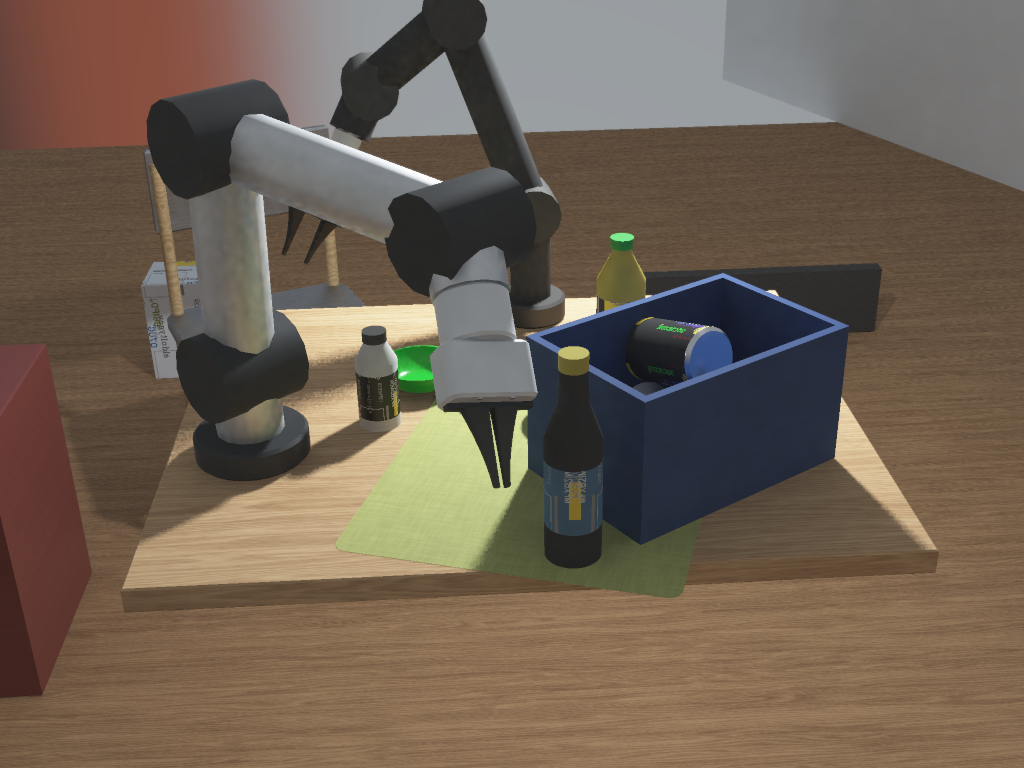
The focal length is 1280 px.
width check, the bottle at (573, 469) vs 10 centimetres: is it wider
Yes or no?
no
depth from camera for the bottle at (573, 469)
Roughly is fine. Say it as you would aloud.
one hundred twenty-six centimetres
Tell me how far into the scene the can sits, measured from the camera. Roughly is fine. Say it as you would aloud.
one hundred forty-one centimetres
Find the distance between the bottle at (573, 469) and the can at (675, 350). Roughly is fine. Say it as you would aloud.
twenty-three centimetres
